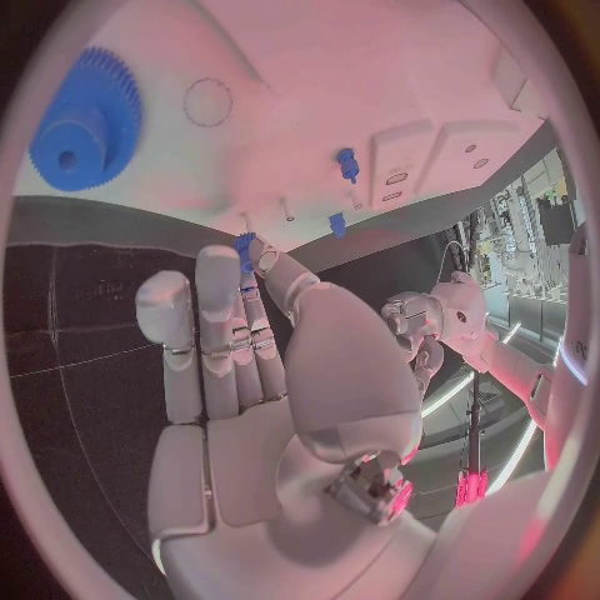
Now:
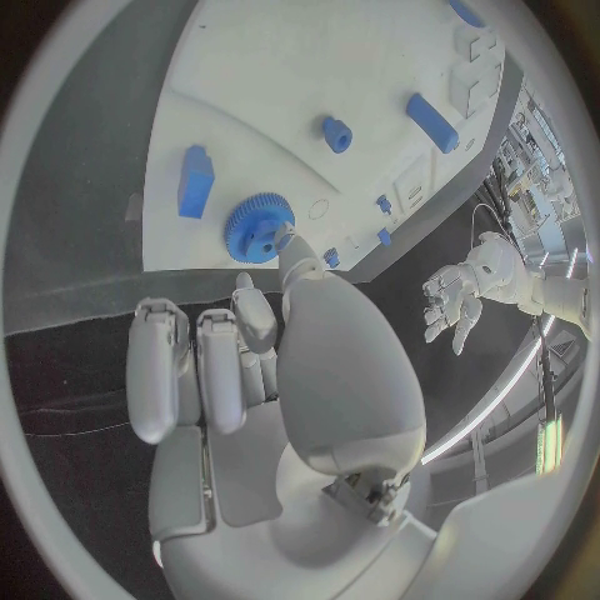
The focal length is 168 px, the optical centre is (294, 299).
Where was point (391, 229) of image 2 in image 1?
[350, 220]
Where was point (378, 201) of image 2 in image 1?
[340, 155]
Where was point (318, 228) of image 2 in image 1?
[219, 153]
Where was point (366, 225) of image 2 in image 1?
[315, 192]
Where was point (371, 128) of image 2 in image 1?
out of view
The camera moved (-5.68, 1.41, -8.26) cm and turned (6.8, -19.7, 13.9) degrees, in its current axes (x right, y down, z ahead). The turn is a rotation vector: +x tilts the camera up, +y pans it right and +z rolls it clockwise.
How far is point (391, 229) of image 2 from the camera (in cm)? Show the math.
Same point in image 1: (350, 220)
Lens distortion: too large to triangulate
Depth by eye ≈ 30.2 cm
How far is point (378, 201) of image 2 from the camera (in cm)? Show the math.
Same point in image 1: (340, 155)
Lens distortion: too large to triangulate
Depth by eye ≈ 18.8 cm
